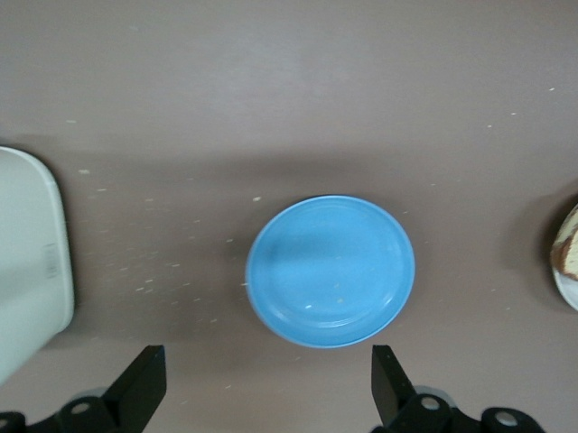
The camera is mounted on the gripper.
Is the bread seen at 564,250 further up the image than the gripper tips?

Yes.

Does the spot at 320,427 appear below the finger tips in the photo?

Yes.

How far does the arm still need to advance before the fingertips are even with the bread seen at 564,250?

24.2 cm.

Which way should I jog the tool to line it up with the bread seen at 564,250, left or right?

Right.

